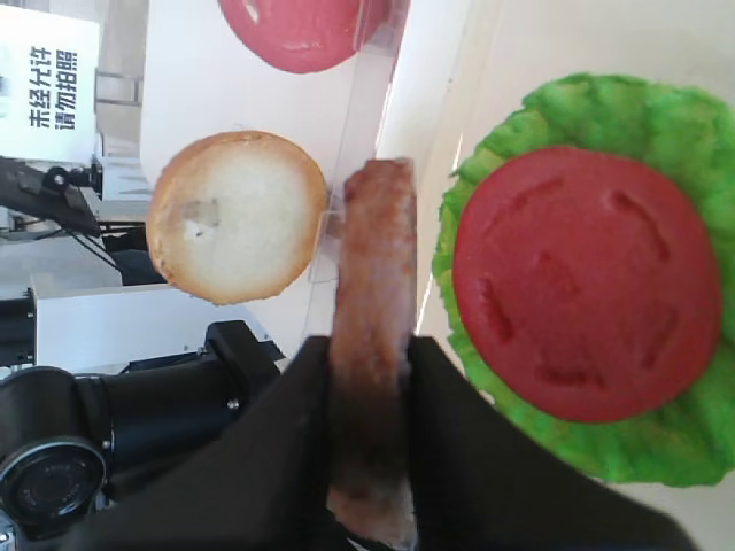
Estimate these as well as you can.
- Next: point (37, 26) or point (114, 136), which is closer to the camera?
- point (37, 26)
- Any idea how far point (656, 450) is from point (524, 401)? A rough figure will do. Say it as you would aloud.
- forty-two millimetres
- Distance to point (519, 282) exceeds distance to point (656, 450) by how much? A rough figure will do. Say it as you would aloud.
- twenty-four millimetres
- Guess how far point (254, 269) is from the lens. A rough figure will do. Say it as you would aloud.
- three hundred four millimetres
- which is deeper point (524, 401) or point (23, 475)
- point (23, 475)
- Judging from the image, how far is point (114, 136) from point (23, 475)? A rough figure will do. Say it as you would aloud.
- three thousand one hundred twenty millimetres
